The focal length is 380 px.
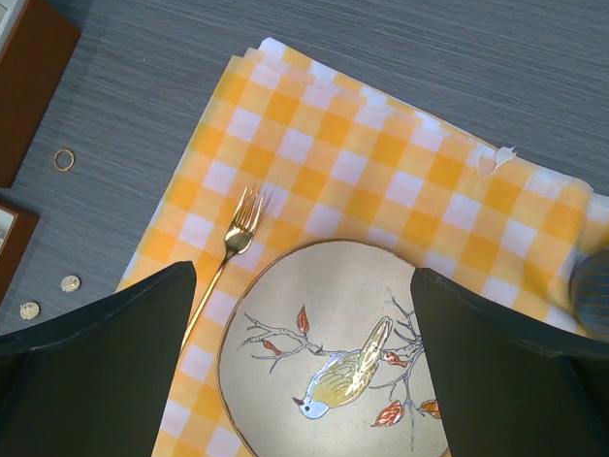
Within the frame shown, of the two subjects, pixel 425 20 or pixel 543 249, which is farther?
pixel 425 20

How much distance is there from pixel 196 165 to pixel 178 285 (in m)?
0.23

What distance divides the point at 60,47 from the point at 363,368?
407 mm

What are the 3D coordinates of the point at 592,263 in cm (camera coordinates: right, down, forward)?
(21.2, 2.6, 27.4)

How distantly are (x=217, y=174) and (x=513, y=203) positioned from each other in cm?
25.0

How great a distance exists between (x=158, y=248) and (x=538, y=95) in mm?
354

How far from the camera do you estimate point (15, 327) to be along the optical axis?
358 mm

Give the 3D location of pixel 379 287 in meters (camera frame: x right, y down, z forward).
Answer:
(0.060, 0.047, 0.305)

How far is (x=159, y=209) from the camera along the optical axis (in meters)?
0.34

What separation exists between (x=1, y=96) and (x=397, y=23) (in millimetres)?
358

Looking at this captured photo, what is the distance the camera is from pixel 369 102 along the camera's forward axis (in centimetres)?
33.0

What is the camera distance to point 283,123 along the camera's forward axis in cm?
33.7

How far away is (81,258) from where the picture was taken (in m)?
0.35

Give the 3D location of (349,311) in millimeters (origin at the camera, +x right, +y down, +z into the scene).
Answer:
(37, 68, 308)

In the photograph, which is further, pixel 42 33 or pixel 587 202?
pixel 42 33

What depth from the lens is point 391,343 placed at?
0.989 feet

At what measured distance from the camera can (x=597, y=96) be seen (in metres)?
0.31

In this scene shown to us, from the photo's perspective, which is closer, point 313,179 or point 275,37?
point 313,179

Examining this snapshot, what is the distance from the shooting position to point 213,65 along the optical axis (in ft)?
1.17

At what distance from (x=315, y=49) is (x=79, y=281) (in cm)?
30.5

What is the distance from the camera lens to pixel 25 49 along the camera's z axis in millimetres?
338
